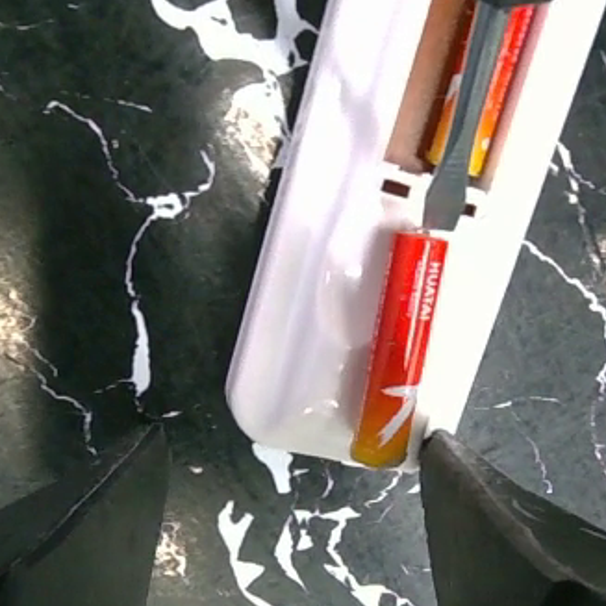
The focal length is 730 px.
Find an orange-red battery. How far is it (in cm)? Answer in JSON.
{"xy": [417, 252], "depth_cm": 13.2}
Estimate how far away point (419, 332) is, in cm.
13.6
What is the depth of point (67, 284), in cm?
14.3
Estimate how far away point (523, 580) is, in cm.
8.4
